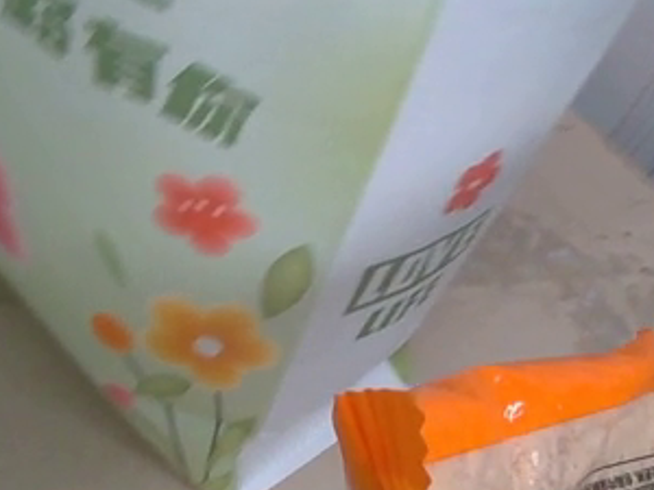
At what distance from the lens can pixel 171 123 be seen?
8.74 inches

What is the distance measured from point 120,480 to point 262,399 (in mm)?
77

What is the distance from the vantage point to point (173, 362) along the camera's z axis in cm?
28.6

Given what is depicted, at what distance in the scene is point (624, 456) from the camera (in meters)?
0.126

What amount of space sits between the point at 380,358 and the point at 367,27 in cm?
17.5

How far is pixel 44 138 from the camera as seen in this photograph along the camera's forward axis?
0.248 meters

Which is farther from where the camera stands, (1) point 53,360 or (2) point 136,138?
(1) point 53,360

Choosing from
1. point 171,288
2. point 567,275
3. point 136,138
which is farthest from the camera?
point 567,275

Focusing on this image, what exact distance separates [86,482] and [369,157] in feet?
0.599

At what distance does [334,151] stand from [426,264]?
91mm

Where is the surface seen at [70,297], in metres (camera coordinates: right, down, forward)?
(-0.083, 0.018, 0.289)

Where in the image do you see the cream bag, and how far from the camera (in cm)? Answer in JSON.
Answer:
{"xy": [197, 114], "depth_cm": 21.8}

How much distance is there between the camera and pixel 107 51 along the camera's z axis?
214 mm

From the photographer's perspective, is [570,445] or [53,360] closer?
[570,445]

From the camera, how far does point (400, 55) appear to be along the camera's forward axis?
205 mm

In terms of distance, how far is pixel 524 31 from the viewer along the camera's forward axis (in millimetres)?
236

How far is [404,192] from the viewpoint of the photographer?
25.0 cm

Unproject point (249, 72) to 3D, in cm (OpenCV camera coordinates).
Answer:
(-1.8, -4.0, 20.7)
